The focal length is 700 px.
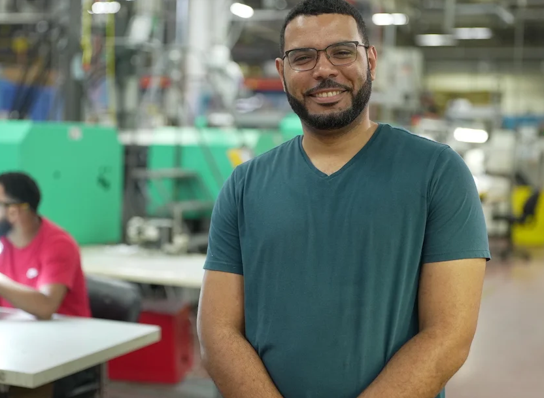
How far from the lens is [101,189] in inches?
166

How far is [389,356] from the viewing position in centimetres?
139

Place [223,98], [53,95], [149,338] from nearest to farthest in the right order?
[149,338] < [223,98] < [53,95]

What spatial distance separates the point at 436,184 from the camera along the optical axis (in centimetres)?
138

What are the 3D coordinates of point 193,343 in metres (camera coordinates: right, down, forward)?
(-0.49, 0.90, 4.35)

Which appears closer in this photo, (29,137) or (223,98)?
(29,137)

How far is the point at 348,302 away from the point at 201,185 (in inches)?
157

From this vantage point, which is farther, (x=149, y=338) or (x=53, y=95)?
(x=53, y=95)

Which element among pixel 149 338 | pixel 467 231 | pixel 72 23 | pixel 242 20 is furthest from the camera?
pixel 242 20

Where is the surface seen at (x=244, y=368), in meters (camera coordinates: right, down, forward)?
(-0.06, 0.35, 1.45)

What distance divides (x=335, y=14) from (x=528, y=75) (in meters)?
18.9

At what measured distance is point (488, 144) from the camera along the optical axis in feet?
34.3

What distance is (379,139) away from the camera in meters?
1.47

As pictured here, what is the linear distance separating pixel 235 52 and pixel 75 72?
11515 millimetres

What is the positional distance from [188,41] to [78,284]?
6.89 meters

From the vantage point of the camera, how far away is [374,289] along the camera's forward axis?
1.37m

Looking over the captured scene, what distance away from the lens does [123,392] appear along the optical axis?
3855 mm

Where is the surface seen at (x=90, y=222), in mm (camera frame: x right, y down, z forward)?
(-1070, 137, 4133)

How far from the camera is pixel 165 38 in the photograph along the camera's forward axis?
8.78 metres

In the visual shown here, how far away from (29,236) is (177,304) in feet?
5.25

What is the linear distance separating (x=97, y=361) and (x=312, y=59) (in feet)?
3.85

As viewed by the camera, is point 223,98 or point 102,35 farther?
point 223,98

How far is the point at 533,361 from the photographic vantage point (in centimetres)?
467
